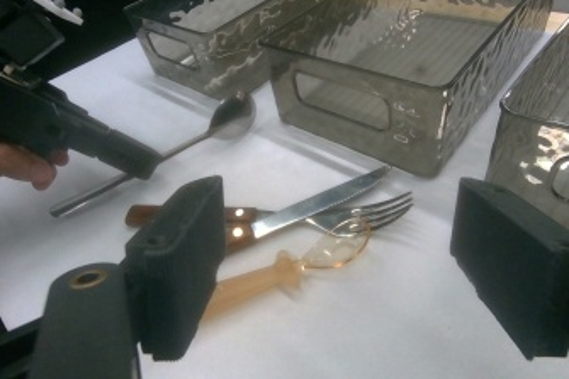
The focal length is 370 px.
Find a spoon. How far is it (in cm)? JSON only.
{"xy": [333, 250], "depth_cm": 23.2}
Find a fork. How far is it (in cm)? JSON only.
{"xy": [381, 213], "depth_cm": 24.3}
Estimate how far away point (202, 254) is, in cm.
8.3
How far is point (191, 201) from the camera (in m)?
0.09
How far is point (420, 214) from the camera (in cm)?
24.3
